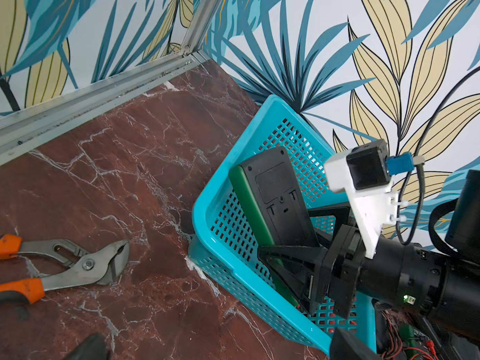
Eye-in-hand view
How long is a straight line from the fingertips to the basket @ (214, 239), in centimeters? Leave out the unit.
13.5
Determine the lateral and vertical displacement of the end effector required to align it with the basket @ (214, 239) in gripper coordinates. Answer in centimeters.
left 0.5, then down 4.0
